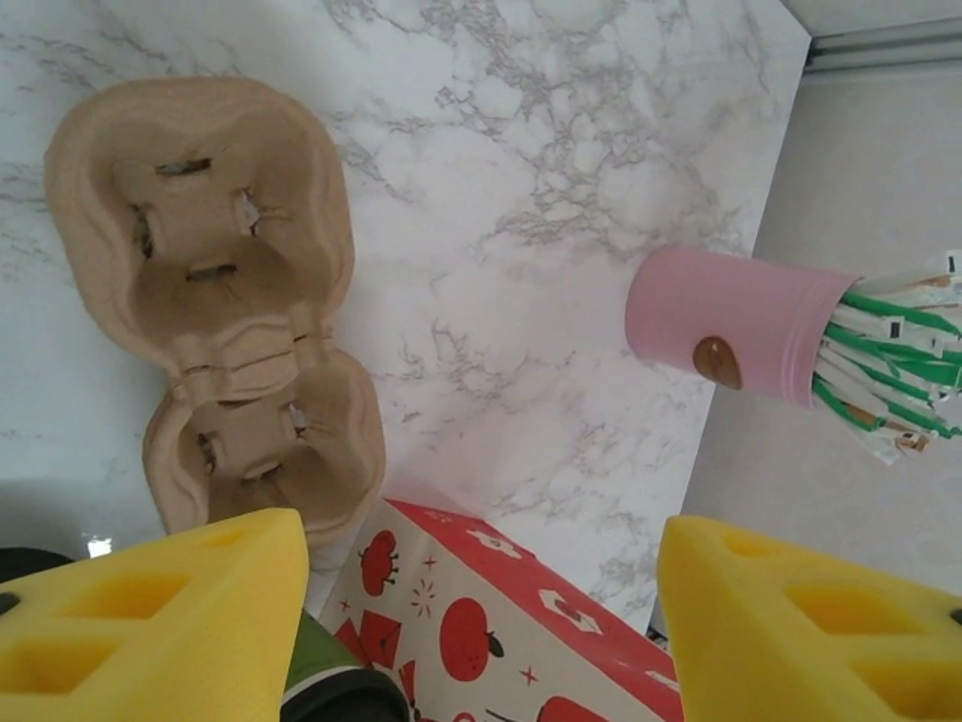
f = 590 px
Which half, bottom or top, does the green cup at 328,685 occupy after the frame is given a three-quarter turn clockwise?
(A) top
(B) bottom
B

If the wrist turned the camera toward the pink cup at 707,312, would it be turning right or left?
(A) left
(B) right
B

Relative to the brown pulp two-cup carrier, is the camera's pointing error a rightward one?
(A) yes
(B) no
A

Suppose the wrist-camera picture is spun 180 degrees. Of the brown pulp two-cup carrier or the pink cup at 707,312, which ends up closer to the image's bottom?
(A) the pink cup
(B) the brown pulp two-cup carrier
B

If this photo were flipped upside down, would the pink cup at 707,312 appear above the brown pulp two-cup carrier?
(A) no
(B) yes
B

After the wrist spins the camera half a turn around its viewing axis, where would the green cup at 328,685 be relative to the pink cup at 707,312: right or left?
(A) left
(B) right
B

